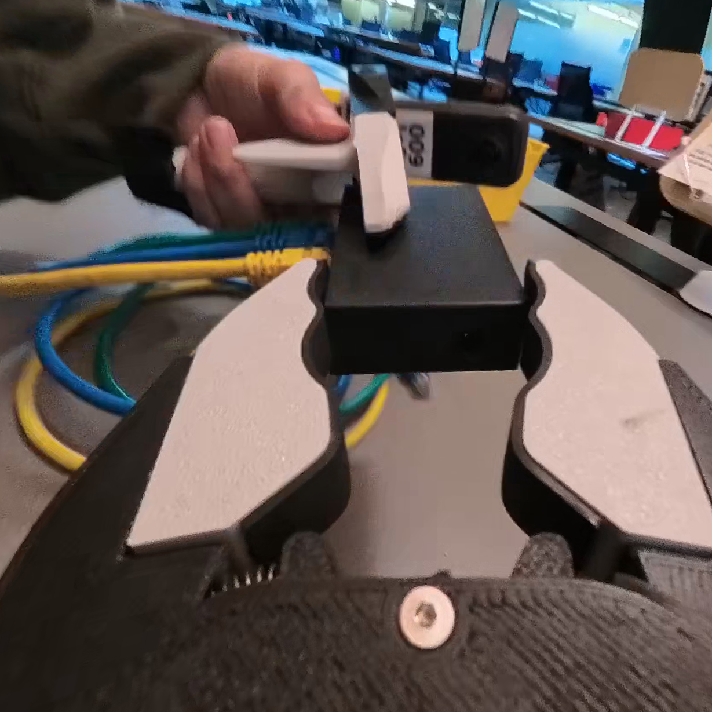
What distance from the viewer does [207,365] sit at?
95 millimetres

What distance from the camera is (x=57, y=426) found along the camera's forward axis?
0.741 ft

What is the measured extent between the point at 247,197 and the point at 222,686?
0.180 metres

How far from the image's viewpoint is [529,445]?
7.3 centimetres

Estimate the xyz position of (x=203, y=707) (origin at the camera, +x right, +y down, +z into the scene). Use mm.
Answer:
(-13, 32, 52)

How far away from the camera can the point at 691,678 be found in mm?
46

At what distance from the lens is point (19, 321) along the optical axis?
27.7 cm

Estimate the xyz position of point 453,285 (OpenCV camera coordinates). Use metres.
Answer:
(0.026, -0.019, 0.116)

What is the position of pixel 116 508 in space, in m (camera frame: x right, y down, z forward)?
(-0.031, 0.020, 0.074)

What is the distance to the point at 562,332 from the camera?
92mm

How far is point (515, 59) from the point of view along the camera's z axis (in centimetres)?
350.3

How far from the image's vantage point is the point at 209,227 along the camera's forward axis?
0.220 metres

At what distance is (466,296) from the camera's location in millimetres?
112
